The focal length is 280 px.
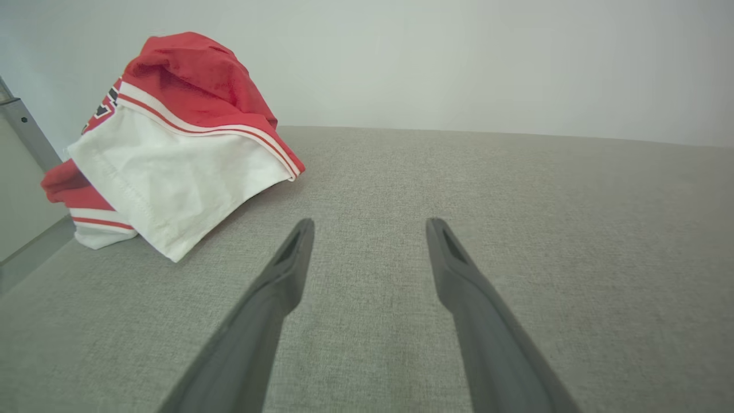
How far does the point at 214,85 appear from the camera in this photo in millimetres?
249

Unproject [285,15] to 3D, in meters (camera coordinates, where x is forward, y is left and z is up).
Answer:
(0.521, 0.159, 0.395)

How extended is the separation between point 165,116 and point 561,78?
664 mm

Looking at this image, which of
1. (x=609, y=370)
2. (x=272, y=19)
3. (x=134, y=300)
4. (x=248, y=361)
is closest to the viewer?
(x=248, y=361)

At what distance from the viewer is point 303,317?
18.5 cm

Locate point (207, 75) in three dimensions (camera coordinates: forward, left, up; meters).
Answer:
(0.242, 0.143, 0.129)

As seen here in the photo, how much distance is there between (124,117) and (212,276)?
0.139 metres

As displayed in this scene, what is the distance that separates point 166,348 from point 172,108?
190 mm

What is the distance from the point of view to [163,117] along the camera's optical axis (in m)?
0.220

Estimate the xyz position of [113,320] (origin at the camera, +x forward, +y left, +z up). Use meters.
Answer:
(0.187, 0.179, -0.071)

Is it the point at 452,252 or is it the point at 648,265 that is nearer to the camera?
the point at 452,252

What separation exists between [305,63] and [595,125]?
629mm

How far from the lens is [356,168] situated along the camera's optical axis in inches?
12.63

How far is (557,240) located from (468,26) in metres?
0.472

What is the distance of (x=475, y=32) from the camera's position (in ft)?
1.670

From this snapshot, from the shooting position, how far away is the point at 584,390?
0.151 meters

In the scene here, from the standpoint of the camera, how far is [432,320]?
0.181 metres

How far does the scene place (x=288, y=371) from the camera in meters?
0.164

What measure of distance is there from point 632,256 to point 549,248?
65mm

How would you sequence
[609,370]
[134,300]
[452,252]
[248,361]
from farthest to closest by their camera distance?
1. [134,300]
2. [609,370]
3. [452,252]
4. [248,361]

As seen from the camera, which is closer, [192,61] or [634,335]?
[634,335]

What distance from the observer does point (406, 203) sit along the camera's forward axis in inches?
10.41

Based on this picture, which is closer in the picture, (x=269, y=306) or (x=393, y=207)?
(x=269, y=306)
